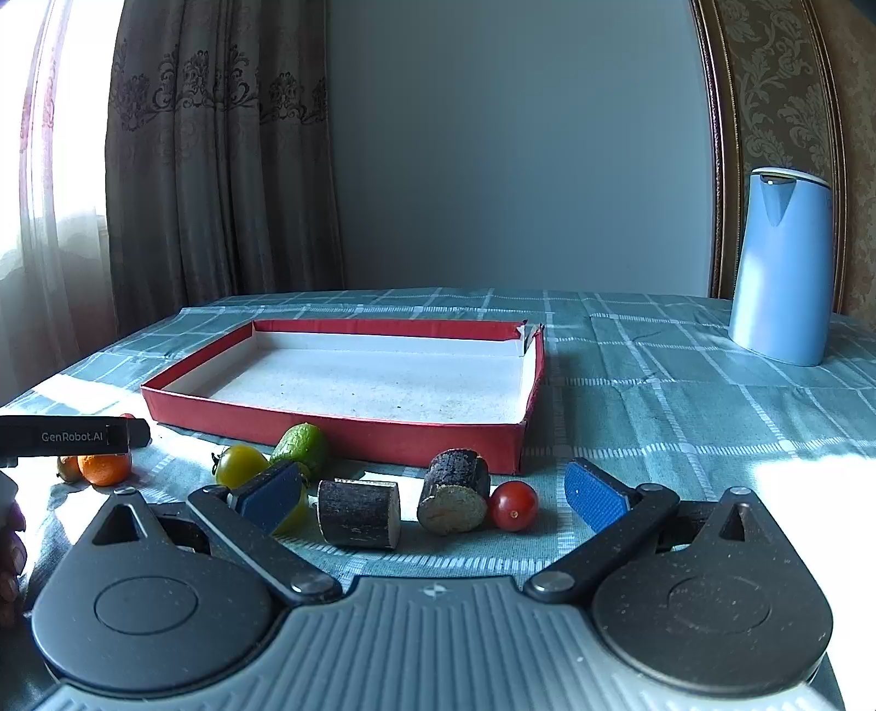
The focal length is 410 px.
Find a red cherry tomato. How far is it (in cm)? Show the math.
Pixel: (513, 505)
Edge pixels: (489, 506), (539, 506)
Apparent size = 539 − 489 = 50 px
Actual size ≈ 2.4 cm
Depth = focal length × actual size / apparent size = 410 × 2.4 / 50 = 19.7 cm
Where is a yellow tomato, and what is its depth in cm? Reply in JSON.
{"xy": [241, 465], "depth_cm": 20.6}
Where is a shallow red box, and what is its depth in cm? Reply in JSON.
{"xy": [340, 432], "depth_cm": 24.1}
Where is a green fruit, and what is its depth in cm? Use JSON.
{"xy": [301, 446], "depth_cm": 22.7}
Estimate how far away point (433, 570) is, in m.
0.159
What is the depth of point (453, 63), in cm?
102.1
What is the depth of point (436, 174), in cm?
118.2
